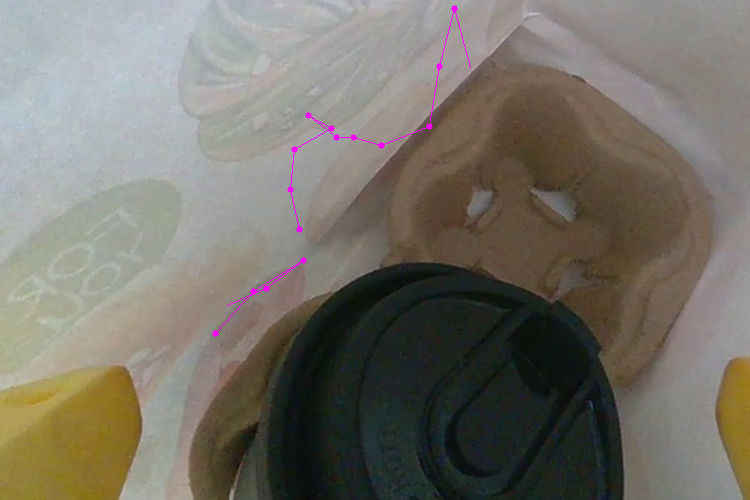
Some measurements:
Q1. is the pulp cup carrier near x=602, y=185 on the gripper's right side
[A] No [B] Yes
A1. B

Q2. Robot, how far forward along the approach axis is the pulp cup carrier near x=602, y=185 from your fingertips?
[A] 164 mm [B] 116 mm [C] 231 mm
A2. A

